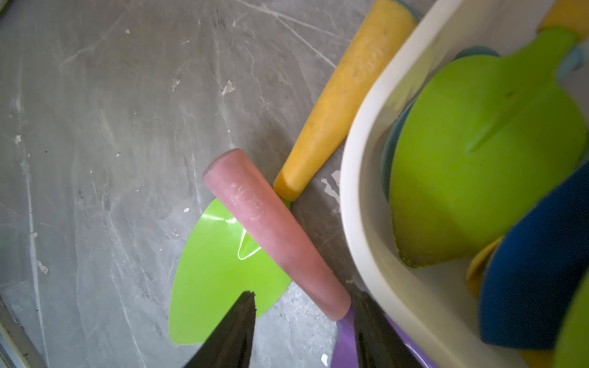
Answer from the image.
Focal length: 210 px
Determine whether the table at (95, 159) is positioned farther from the camera than the green shovel at (216, 280). (yes/no)
Answer:
Yes.
camera to the pink shovel at (274, 229) distance pls
Answer in mm. Reply in plain English.
Answer:
The depth is 108 mm.
What distance separates the point at (156, 217) from the camera? Answer in mm. Reply in plain English.
Answer:
Close to 160 mm.
Estimate the true distance between the green shovel at (216, 280) and the table at (95, 159). Answer in mm. Reply in plain English.
Answer:
roughly 142 mm
Could you estimate how far the point at (235, 266) is from the camera? Answer in mm. Reply in plain English.
Answer:
144 mm, roughly.
